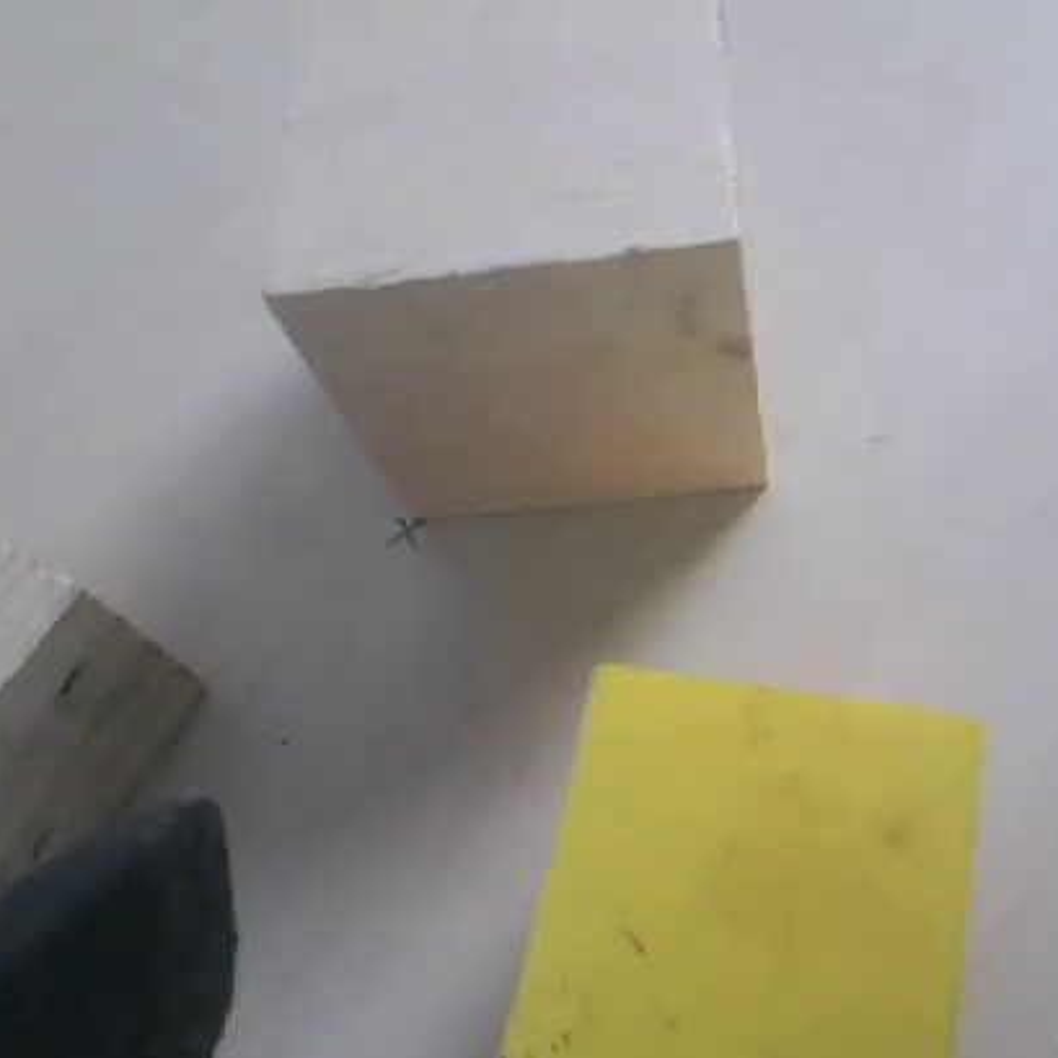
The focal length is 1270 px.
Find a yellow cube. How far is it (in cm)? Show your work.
Position in the image: (748, 950)
Opposite edges: (555, 861), (962, 948)
Apparent span = sqrt((962 - 555)^2 + (948 - 861)^2) = 416 px
Actual span: about 5.5 cm
Distance from the camera = focal length * actual span / apparent span = 1270 * 5.5 / 416 = 16.8 cm
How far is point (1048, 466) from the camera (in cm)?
27.1
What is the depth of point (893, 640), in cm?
25.7
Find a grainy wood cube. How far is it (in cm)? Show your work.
Position in the image: (505, 283)
Opposite edges: (272, 267), (736, 224)
Apparent span = sqrt((736 - 272)^2 + (267 - 224)^2) = 466 px
Actual span: about 7.7 cm
Distance from the camera = focal length * actual span / apparent span = 1270 * 7.7 / 466 = 21.0 cm
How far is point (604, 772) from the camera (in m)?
0.179
